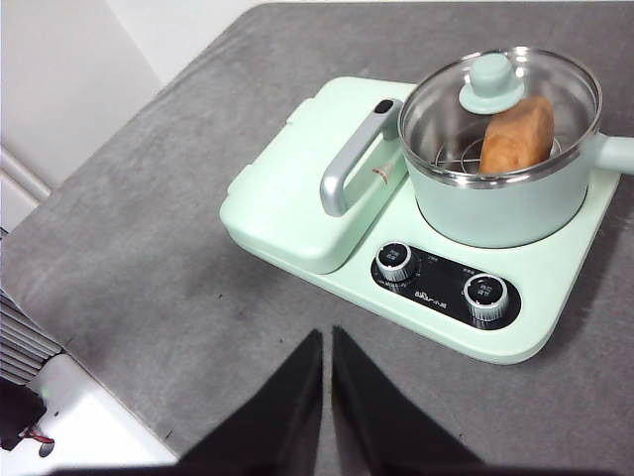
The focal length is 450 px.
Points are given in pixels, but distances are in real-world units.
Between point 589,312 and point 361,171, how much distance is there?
0.791 ft

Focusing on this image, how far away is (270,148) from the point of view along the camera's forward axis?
1.790 feet

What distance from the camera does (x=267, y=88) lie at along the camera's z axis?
2.610ft

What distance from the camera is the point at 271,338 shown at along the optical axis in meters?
0.481

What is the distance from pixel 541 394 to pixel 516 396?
1.9cm

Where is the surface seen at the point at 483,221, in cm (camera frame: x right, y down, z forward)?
(13.2, -1.2, 37.1)

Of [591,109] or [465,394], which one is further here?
[465,394]

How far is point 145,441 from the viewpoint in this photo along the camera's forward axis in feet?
1.497

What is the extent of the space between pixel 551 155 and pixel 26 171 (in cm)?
153.7

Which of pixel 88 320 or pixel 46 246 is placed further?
pixel 46 246

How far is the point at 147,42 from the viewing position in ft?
4.549

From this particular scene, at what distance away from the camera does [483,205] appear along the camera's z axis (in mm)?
355

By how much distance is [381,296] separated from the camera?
406mm

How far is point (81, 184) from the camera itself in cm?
80.6

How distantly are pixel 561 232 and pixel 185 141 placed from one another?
61.7 centimetres

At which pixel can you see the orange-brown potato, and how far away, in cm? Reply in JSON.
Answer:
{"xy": [518, 136], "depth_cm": 36.0}

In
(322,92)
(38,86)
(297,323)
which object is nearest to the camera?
(297,323)

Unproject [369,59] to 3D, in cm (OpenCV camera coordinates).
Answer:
(7.3, -29.4, 74.7)
